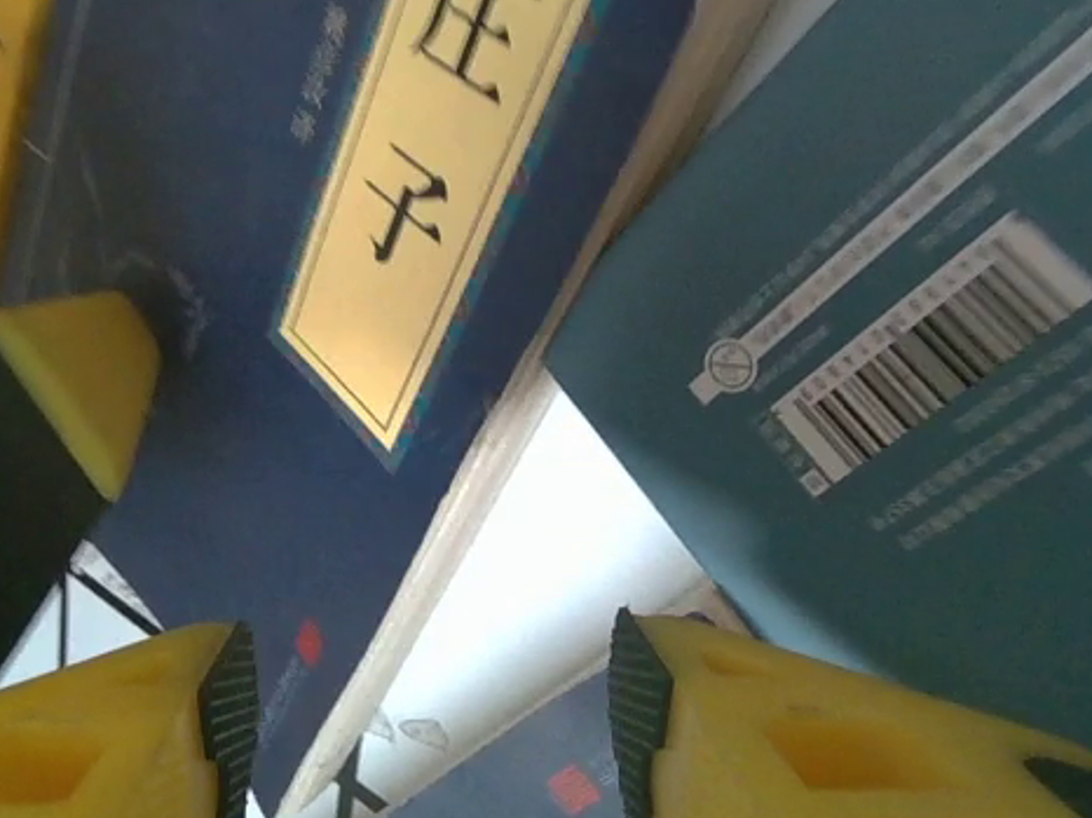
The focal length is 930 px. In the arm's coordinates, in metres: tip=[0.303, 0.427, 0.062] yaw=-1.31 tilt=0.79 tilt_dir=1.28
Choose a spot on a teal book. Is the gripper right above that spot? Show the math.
Teal book: at (929, 341)
Where the gripper would land: (644, 551)
Offset right in the picture ≈ 0.037 m
Offset up in the picture ≈ 0.033 m
Picture right, in the arm's axes = (cos(yaw), sin(yaw)) = (cos(-1.31), sin(-1.31)) = (0.258, -0.966)
Picture up, in the arm's axes = (-sin(yaw), cos(yaw)) = (0.966, 0.258)
Move = offset right * picture right + offset up * picture up = 0.037 * (0.258, -0.966) + 0.033 * (0.966, 0.258) = (0.041, -0.027) m
New position = tip + move = (0.303, 0.427) + (0.041, -0.027) = (0.344, 0.400) m
Distance to move = sqrt(0.041^2 + (-0.027)^2) = 0.049 m
Lined up (within 0.02 m)? 0.049 >= 0.02, so no
